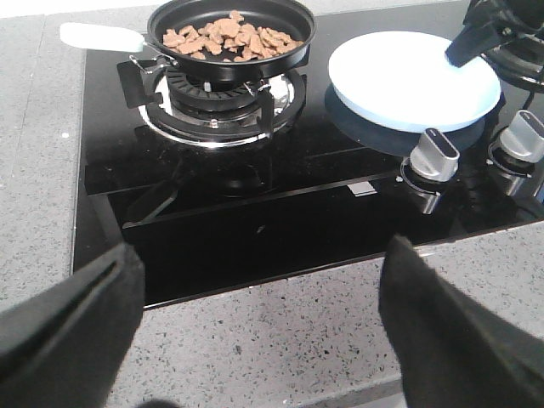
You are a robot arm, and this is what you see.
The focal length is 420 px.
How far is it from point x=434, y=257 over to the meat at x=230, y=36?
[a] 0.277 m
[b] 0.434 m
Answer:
a
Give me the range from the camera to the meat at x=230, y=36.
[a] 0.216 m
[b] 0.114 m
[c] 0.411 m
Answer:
c
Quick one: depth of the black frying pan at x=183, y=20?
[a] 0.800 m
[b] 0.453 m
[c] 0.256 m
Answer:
b
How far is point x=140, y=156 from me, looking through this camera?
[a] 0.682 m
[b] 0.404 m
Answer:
b
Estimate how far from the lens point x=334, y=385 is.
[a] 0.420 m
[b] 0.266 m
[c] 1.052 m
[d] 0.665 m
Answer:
b
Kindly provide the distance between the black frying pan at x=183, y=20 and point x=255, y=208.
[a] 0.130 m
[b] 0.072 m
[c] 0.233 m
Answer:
c
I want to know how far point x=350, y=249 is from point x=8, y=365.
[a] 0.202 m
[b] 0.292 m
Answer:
b
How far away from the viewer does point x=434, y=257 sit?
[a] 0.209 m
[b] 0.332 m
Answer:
b
